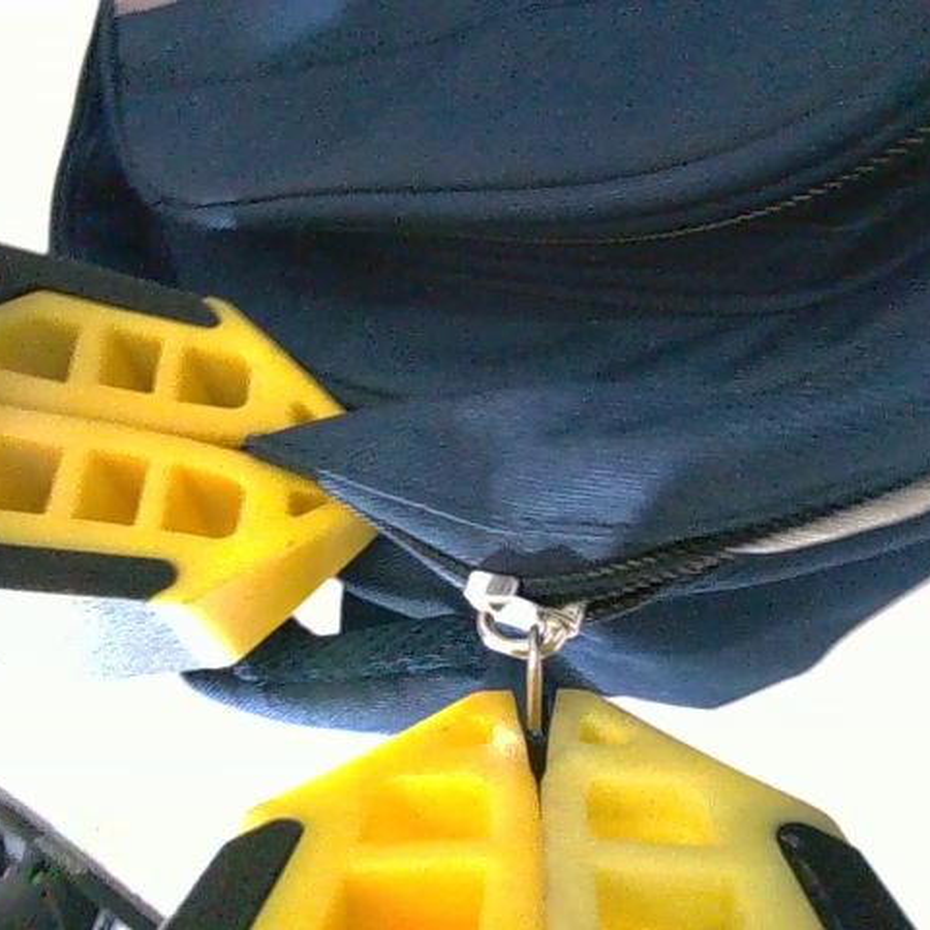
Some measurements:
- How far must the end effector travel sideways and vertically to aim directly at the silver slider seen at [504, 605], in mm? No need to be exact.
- left 4 millimeters, up 14 millimeters
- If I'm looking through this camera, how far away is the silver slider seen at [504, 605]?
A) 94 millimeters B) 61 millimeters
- A) 94 millimeters
